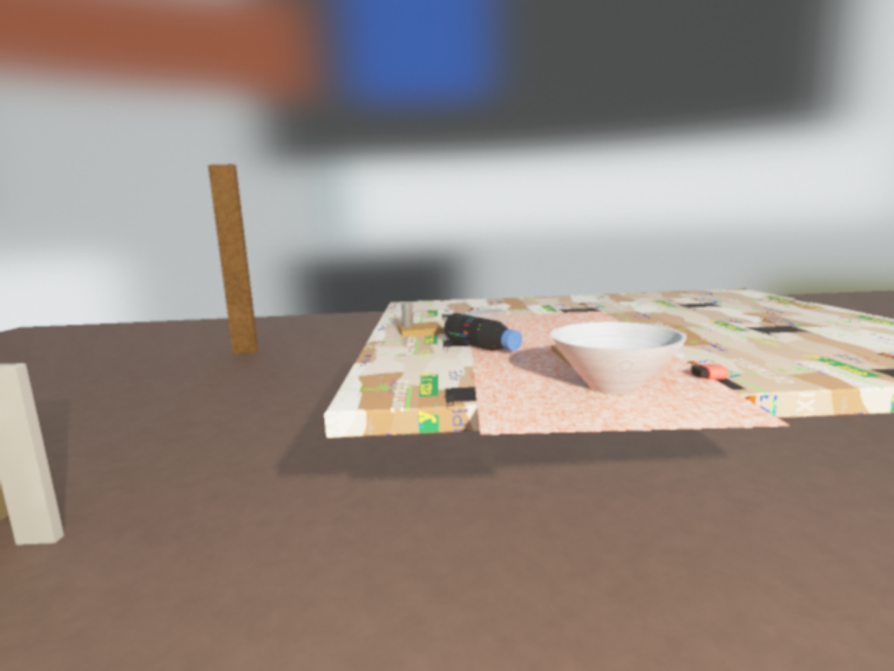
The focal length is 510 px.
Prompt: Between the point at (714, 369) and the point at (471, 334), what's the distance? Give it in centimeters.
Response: 33.6 cm.

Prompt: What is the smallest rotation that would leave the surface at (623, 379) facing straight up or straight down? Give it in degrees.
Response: 51°.

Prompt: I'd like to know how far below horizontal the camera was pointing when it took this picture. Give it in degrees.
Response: 12°.

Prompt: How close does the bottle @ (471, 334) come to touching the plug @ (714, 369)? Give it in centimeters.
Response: 22.8 cm.

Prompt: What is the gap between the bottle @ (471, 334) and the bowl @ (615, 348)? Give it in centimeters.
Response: 11.2 cm.

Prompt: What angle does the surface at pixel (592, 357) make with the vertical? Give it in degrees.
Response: 33°.

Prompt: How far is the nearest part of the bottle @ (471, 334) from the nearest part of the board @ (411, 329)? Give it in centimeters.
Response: 6.0 cm.

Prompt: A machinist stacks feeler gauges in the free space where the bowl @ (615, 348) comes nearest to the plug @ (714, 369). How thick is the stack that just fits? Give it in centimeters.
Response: 5.6 cm.

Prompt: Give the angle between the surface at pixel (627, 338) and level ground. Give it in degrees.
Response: 55°.

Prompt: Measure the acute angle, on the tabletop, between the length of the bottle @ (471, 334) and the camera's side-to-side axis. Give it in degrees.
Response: 54°.

